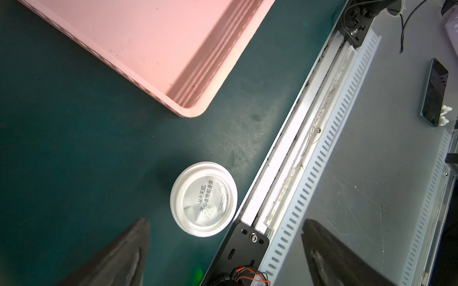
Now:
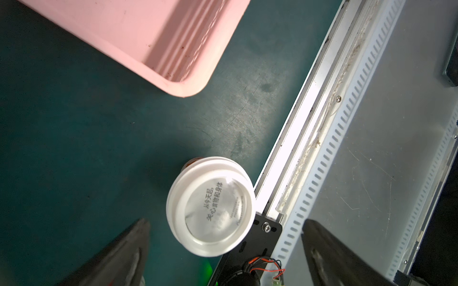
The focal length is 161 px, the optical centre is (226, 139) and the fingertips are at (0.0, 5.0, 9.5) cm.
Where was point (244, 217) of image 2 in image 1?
[227, 210]
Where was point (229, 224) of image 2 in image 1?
[216, 215]
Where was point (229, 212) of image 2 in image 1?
[217, 206]
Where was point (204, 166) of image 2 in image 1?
[200, 166]
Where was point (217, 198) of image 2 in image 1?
[208, 194]
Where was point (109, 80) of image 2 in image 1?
[141, 106]
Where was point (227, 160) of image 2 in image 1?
[218, 165]
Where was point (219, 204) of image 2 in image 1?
[210, 199]
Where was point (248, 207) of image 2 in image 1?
[230, 203]
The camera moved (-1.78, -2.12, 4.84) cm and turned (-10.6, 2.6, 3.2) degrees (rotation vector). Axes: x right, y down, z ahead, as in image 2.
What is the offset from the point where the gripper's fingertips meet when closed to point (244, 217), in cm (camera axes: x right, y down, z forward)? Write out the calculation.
In image 1: (227, 210)
Lens distortion: small
Corrected for the turn = (227, 210) rotated by (10.6, -2.6, -3.2) degrees = (223, 177)
Parallax in y = 177 - 217 = -40 px
Pixels from centre = 177 - 139 = 38 px
Depth = (focal length × move down - pixels from centre × move ahead) / parallax = (161 × (-2.12) - 38 × 4.84) / (-40) = (-341.32 - 183.92) / (-40) = -525.24 / (-40) = 13.1 cm
Right of the camera ≈ 1.4 cm
Down from the camera ≈ 6.0 cm
From the fingertips = (right, down, depth) - fingertips = (1.4, 6.0, 13.1) - (0.0, 5.0, 9.5) = (1.4, 1.0, 3.6) cm
Between the fingers? no
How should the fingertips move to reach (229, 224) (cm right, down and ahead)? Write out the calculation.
In image 1: (216, 215)
Lens distortion: small
Corrected for the turn = (216, 215) rotated by (10.6, -2.6, -3.2) degrees = (213, 182)
Parallax in y = 182 - 224 = -42 px
Pixels from centre = 182 - 139 = 43 px
Depth = (focal length × move down - pixels from centre × move ahead) / parallax = (161 × (-2.12) - 43 × 4.84) / (-42) = (-341.32 - 208.12) / (-42) = -549.44 / (-42) = 13.1 cm
Right of the camera ≈ 0.3 cm
Down from the camera ≈ 6.5 cm
From the fingertips = (right, down, depth) - fingertips = (0.3, 6.5, 13.1) - (0.0, 5.0, 9.5) = (0.3, 1.5, 3.6) cm
Between the fingers? no
